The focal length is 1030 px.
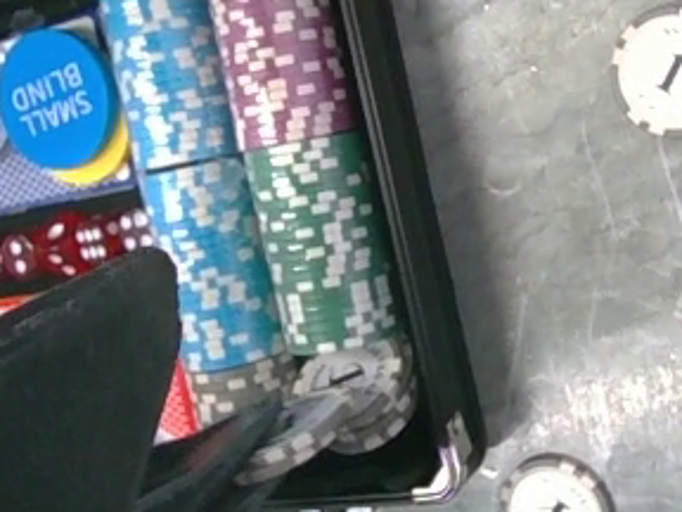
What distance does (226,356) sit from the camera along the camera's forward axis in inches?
13.98

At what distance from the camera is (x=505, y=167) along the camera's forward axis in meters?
0.34

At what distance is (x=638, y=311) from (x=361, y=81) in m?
0.12

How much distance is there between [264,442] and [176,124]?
10.6 cm

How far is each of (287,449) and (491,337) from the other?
8.1 cm

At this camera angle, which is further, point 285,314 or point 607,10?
point 285,314

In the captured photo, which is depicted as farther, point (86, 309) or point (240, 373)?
point (240, 373)

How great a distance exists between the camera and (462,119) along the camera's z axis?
34.3 cm

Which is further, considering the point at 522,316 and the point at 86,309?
the point at 522,316

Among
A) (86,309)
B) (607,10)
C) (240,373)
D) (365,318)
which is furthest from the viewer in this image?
(240,373)

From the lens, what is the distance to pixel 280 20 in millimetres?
319

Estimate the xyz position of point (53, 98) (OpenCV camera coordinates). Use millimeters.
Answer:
(-99, -56, 378)

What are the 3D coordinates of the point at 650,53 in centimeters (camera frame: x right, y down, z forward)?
(9.5, -6.2, 30.2)

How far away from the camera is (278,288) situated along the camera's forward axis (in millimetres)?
340

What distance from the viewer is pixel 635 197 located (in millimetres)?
318

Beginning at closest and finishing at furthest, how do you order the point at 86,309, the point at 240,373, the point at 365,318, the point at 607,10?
the point at 86,309 → the point at 607,10 → the point at 365,318 → the point at 240,373

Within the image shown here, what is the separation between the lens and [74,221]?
1.326ft

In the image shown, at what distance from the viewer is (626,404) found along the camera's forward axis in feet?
1.10

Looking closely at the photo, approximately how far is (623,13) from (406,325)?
0.12m

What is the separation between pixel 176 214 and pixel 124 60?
0.175 ft

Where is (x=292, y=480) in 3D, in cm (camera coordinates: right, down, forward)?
(-1.5, 7.5, 36.5)

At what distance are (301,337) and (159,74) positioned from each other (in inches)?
3.82

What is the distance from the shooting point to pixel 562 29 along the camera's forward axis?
0.32 m
